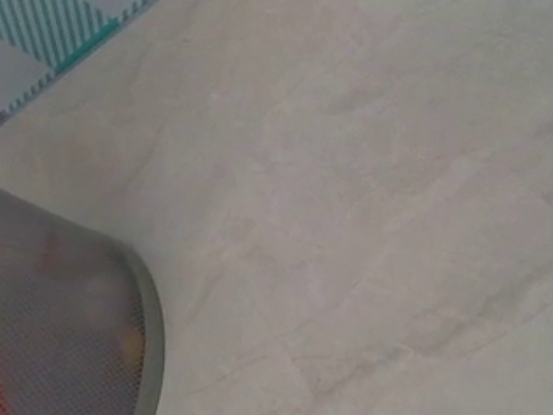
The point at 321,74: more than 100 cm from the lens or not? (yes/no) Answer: No.
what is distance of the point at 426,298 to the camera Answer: 33 cm.
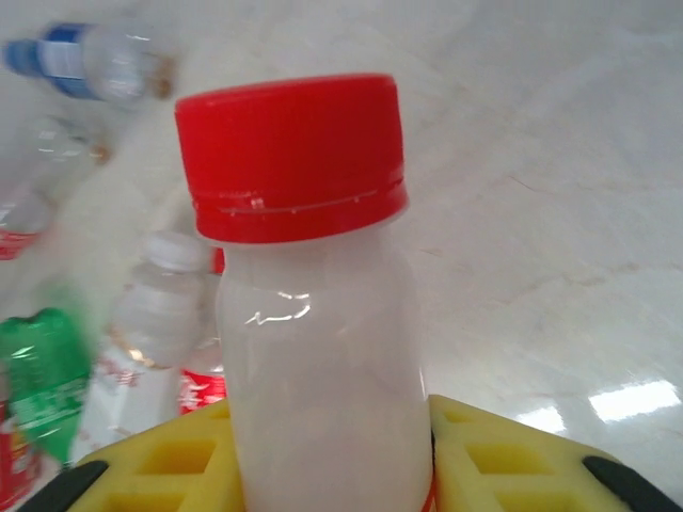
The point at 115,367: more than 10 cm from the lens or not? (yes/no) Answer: Yes.
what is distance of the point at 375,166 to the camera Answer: 6 cm.
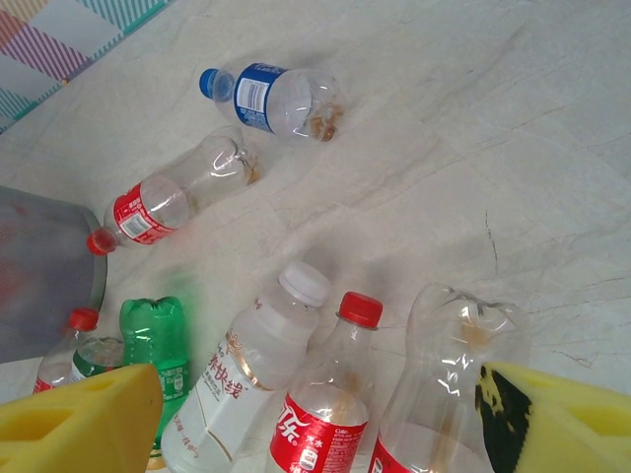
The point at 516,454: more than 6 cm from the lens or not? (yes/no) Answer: Yes.
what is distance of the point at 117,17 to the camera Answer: 55 cm.
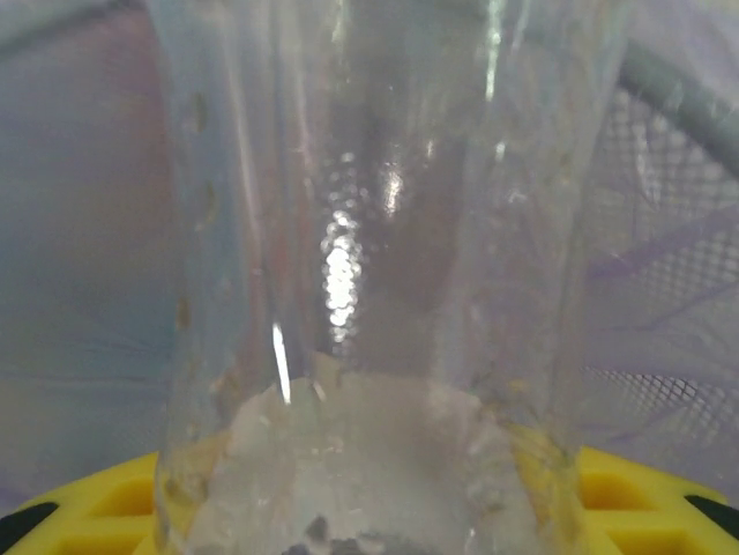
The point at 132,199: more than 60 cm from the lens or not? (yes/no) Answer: No.
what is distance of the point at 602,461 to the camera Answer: 7 cm.
